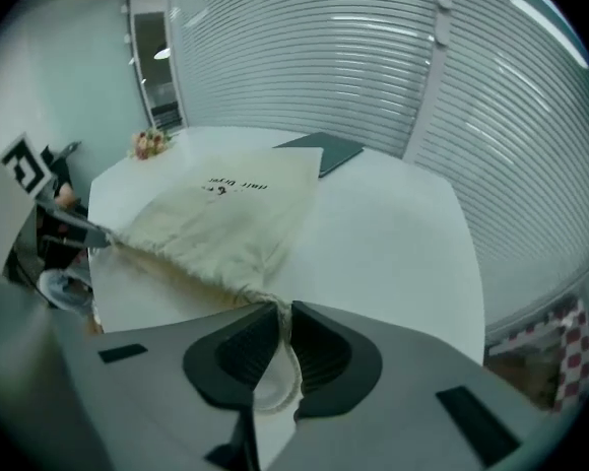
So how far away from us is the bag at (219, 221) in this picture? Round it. ~6in
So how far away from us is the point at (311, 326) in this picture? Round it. ~3in
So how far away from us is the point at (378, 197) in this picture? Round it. ~9in
